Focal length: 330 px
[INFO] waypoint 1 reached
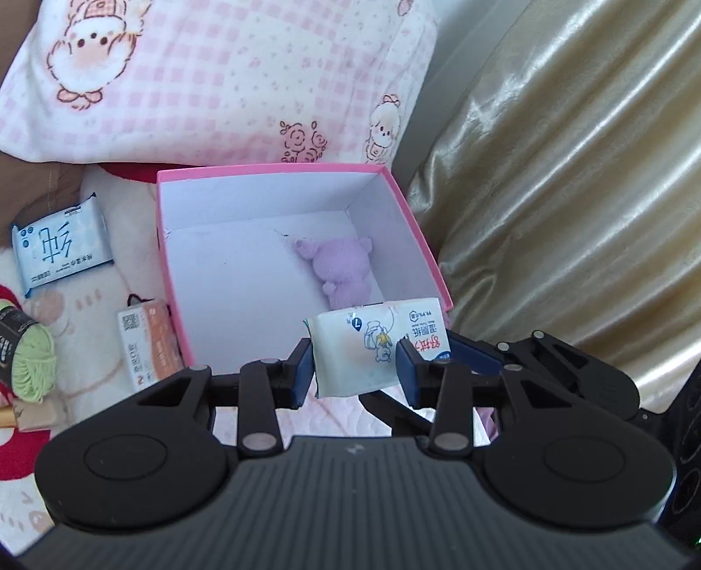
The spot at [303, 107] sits 413 mm from the camera.
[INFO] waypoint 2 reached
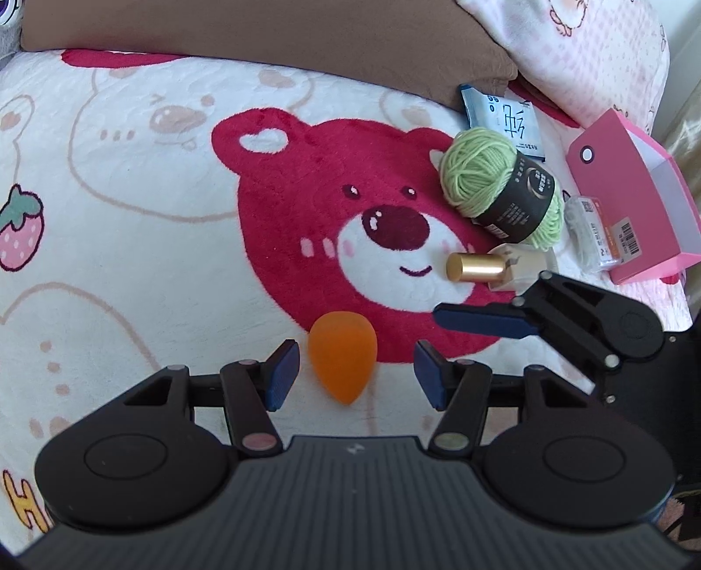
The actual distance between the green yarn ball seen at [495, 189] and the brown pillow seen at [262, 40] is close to 248 mm.
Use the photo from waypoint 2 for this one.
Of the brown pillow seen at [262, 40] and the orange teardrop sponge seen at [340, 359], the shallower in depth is the orange teardrop sponge.
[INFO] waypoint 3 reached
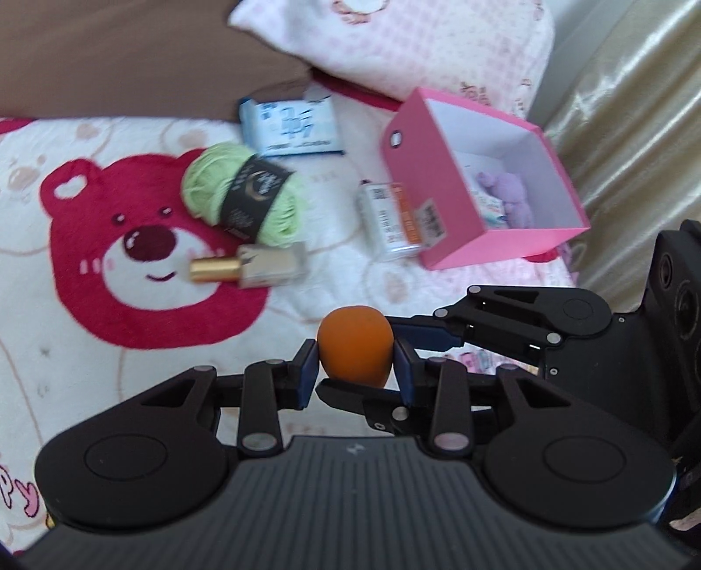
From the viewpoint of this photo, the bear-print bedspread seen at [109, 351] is 216 mm away.
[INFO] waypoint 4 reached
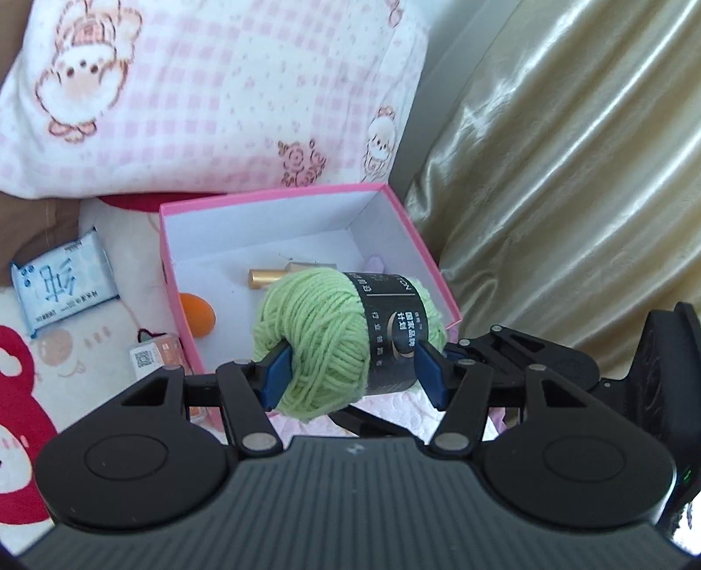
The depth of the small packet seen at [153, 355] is 265 mm.
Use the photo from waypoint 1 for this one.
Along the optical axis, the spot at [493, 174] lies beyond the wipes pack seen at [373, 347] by 562 mm.
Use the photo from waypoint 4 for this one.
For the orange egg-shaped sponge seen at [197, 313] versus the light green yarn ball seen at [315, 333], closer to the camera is the light green yarn ball.
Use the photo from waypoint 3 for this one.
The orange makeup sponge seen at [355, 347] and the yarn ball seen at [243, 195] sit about 181 mm from each other.
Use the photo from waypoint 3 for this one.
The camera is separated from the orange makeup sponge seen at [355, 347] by 143 mm.
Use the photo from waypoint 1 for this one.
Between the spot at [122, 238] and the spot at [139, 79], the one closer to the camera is the spot at [139, 79].
